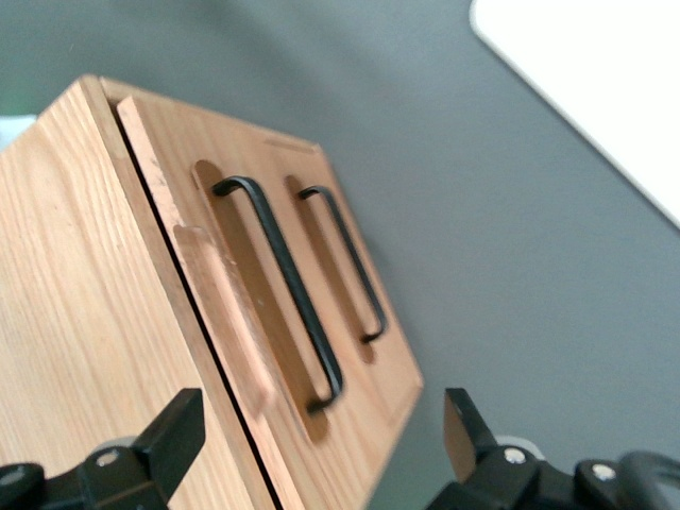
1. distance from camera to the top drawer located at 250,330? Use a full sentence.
From where the picture was taken, the top drawer located at 250,330 is about 9.9 in away.
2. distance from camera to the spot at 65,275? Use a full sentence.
From where the picture was taken, the spot at 65,275 is about 10.5 in away.
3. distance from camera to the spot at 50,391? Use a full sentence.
From where the picture was taken, the spot at 50,391 is about 11.4 in away.
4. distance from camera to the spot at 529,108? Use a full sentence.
From where the picture was taken, the spot at 529,108 is about 17.6 in away.
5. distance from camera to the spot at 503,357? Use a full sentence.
From where the picture was taken, the spot at 503,357 is about 19.4 in away.
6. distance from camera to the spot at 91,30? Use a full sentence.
From where the picture was taken, the spot at 91,30 is about 26.0 in away.
